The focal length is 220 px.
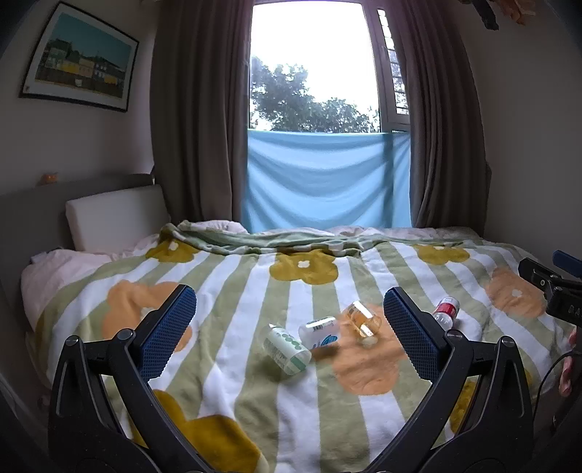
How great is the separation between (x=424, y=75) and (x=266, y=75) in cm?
86.8

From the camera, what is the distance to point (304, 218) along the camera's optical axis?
4.153ft

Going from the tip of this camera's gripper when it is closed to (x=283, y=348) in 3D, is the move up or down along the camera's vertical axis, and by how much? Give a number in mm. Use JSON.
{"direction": "down", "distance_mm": 189}

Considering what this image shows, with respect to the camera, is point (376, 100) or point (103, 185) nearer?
point (103, 185)

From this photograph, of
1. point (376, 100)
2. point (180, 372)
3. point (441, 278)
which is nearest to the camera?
point (180, 372)

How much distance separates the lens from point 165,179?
3.796 feet

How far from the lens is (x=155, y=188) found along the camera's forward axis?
3.683ft

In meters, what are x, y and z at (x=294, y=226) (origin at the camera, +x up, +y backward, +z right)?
(0.014, -1.280, 0.028)

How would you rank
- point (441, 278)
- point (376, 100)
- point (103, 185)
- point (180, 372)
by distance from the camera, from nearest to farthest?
point (180, 372)
point (441, 278)
point (103, 185)
point (376, 100)

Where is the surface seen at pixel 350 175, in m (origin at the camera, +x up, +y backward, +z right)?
(0.292, -1.172, 0.332)

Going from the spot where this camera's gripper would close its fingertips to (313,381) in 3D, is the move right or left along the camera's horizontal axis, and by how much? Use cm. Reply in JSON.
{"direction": "right", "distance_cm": 4.5}

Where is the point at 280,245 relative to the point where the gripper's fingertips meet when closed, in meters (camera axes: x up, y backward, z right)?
(-0.039, -0.855, -0.040)

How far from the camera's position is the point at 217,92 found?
91.3 centimetres

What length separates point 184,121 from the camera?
102.8 centimetres

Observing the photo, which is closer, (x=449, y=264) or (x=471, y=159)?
(x=449, y=264)

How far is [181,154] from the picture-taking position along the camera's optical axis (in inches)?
43.89

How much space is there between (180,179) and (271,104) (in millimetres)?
666

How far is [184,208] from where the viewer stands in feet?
3.998

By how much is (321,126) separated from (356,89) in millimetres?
308

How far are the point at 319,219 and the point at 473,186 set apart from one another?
974mm

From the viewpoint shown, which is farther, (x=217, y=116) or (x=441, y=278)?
(x=217, y=116)

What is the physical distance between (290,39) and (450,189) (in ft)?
4.084

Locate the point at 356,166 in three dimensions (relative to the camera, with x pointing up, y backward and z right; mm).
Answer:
(339, -1154, 365)

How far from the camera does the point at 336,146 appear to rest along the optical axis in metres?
1.140

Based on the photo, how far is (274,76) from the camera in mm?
1070

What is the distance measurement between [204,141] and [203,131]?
55 mm

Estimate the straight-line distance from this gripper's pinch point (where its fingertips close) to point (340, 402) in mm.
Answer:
330
